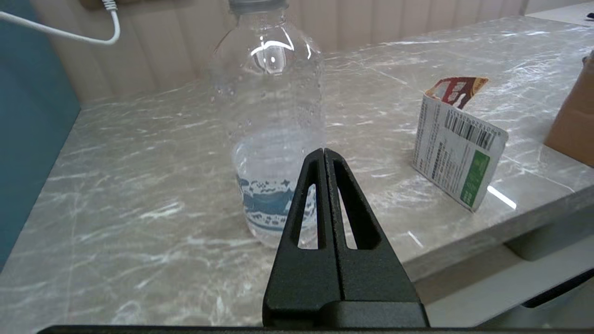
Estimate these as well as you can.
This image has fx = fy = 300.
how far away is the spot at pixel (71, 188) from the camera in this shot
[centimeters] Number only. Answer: 35.1
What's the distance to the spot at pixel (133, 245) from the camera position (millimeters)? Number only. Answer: 267
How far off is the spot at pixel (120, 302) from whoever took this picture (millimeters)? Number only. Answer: 223
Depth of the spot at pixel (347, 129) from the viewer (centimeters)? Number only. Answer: 39.6
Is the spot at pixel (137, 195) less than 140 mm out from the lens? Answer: nope
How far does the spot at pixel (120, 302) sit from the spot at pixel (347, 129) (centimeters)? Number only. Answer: 30.1
